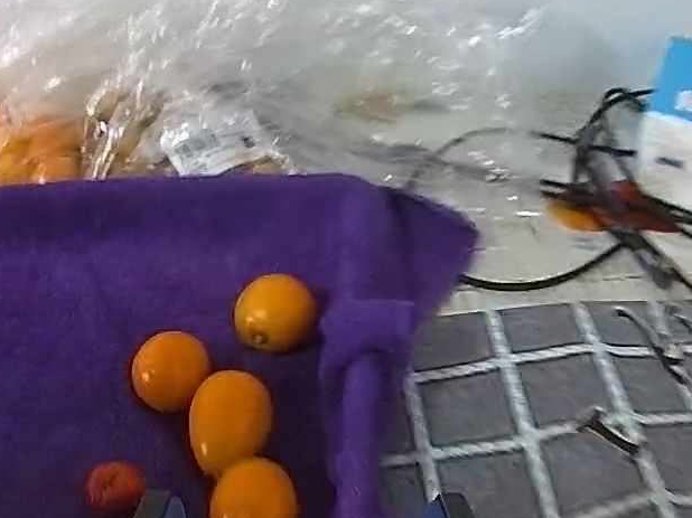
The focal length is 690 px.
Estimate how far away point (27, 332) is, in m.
0.319
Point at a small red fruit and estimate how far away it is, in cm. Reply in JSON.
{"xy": [118, 484], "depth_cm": 24.2}
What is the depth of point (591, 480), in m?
0.247
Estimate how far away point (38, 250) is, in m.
0.356
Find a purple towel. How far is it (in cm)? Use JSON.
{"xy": [18, 303], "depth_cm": 33.2}
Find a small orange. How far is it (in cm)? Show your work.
Pixel: (167, 368)
Endpoints: (145, 404), (190, 334)
Size in the image = sqrt((190 - 145)^2 + (404 - 334)^2) = 83 px
Real size: about 3.4 cm
Distance = focal length * real size / size in the image = 690 * 3.4 / 83 = 28.3 cm
